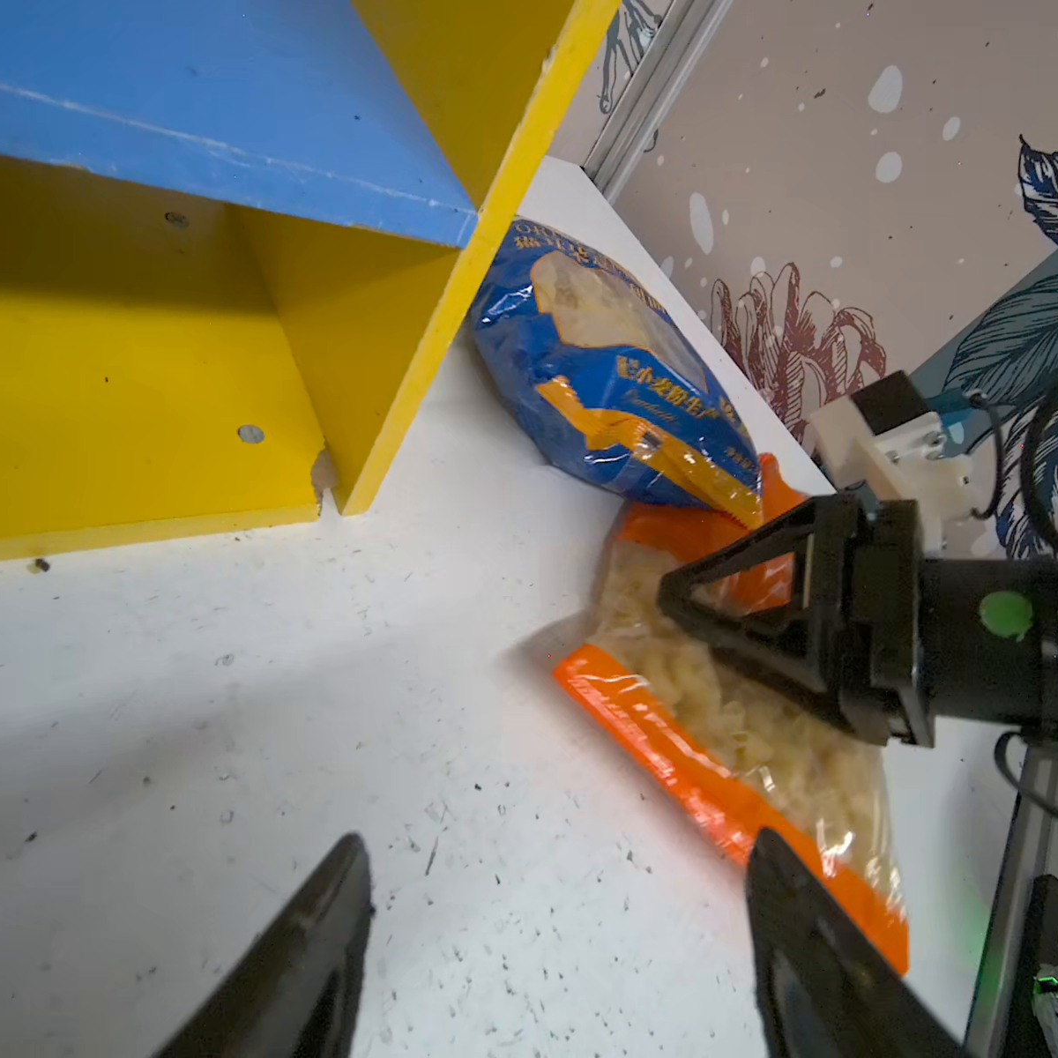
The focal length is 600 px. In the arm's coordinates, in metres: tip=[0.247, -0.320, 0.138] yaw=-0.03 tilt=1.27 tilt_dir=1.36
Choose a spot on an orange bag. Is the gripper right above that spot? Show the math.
Orange bag: at (749, 762)
Going straight down, the gripper lands at: (327, 980)
Error right in the image: about 0.147 m
Error up in the image: about 0.073 m
Image right, in the arm's axes = (cos(yaw), sin(yaw)) = (cos(-0.03), sin(-0.03)) = (1.000, -0.030)
Image up, in the arm's axes = (-sin(yaw), cos(yaw)) = (0.030, 1.000)
Move = error right * image right + error up * image up = 0.147 * (1.000, -0.030) + 0.073 * (0.030, 1.000) = (0.149, 0.069) m
Target = tip + move = (0.247, -0.320) + (0.149, 0.069) = (0.396, -0.251) m
Length of the move = sqrt(0.149^2 + 0.069^2) = 0.164 m
Lined up (within 0.02 m)? 0.164 >= 0.02, so no
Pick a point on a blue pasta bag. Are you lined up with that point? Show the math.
Blue pasta bag: at (608, 387)
Going straight down, the gripper lands at: (327, 980)
Error right in the image: about 0.074 m
Error up in the image: about 0.244 m
Image right, in the arm's axes = (cos(yaw), sin(yaw)) = (cos(-0.03), sin(-0.03)) = (1.000, -0.030)
Image up, in the arm's axes = (-sin(yaw), cos(yaw)) = (0.030, 1.000)
Move = error right * image right + error up * image up = 0.074 * (1.000, -0.030) + 0.244 * (0.030, 1.000) = (0.081, 0.242) m
Target = tip + move = (0.247, -0.320) + (0.081, 0.242) = (0.328, -0.078) m
Length of the move = sqrt(0.081^2 + 0.242^2) = 0.255 m
Lined up (within 0.02 m)? 0.255 >= 0.02, so no
